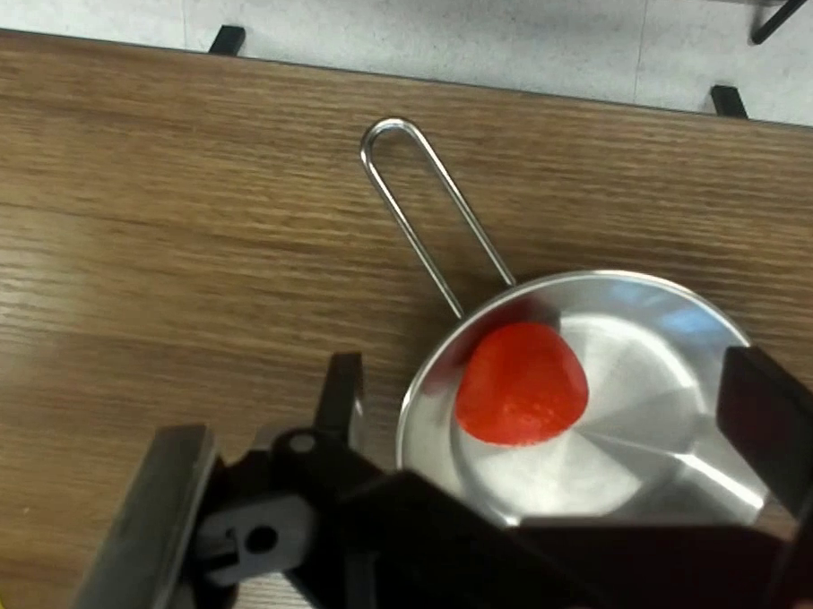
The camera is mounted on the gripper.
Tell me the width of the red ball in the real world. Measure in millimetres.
42 millimetres.
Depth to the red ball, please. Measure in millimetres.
213 millimetres.
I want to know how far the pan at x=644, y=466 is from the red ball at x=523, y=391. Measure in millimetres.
75 millimetres.
